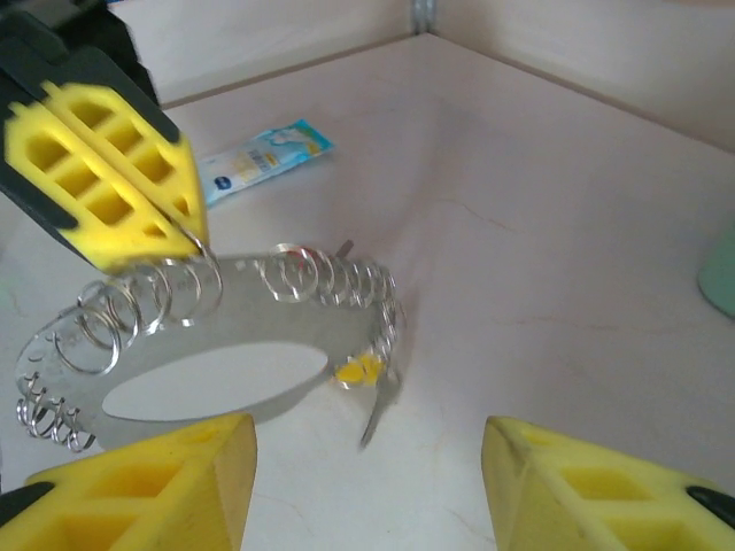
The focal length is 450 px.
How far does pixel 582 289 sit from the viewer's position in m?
0.36

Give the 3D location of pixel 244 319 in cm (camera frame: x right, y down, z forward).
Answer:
(-4.6, 1.7, 17.2)

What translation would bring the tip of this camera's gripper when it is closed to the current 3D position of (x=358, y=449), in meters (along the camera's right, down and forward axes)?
(-0.005, 0.074, 0.184)

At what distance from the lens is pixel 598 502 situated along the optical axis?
0.198 feet

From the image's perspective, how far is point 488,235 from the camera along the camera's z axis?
1.344 feet

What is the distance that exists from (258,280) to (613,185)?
0.42 metres

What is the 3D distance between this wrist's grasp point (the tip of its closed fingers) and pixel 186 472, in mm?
39

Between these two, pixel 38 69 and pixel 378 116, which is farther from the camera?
pixel 378 116

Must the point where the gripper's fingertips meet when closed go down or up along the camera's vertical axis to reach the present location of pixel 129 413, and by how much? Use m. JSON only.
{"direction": "down", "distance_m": 0.019}

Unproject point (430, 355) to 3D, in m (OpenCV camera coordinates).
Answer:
(0.046, 0.057, 0.324)

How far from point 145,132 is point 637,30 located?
62.2 cm

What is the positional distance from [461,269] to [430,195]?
107mm

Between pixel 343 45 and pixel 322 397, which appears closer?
pixel 322 397

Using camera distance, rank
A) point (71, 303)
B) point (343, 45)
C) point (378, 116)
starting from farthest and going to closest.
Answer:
point (343, 45), point (378, 116), point (71, 303)

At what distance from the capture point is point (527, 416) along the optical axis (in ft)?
0.94

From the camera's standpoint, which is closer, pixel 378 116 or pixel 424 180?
pixel 424 180

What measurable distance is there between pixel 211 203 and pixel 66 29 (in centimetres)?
31.3

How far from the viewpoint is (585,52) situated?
0.61 m

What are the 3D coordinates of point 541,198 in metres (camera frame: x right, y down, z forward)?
(0.175, -0.077, 0.446)

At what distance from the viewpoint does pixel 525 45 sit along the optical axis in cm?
68.2

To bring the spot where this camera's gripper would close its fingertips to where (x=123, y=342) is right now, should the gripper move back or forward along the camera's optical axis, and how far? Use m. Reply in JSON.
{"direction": "forward", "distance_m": 0.051}

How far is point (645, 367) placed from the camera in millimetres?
306

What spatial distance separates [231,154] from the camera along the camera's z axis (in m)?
0.51

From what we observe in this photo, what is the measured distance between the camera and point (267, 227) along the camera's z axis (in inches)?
17.09

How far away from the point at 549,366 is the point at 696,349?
0.11m

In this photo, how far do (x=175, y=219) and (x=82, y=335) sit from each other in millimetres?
46

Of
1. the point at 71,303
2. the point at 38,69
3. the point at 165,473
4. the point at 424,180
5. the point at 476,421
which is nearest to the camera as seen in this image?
the point at 165,473
